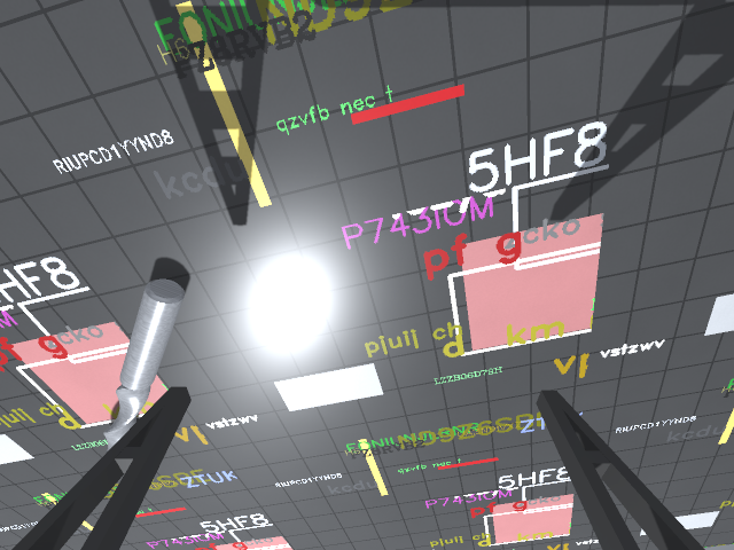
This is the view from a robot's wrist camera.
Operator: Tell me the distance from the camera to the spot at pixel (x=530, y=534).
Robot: 25.2 cm.
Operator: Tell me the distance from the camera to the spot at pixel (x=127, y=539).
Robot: 24.3 cm.
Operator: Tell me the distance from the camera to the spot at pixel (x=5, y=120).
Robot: 10.8 cm.
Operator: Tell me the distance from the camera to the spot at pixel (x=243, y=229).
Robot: 12.8 cm.
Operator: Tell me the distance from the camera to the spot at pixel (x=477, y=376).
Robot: 16.9 cm.
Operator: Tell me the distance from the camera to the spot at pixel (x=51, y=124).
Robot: 10.9 cm.
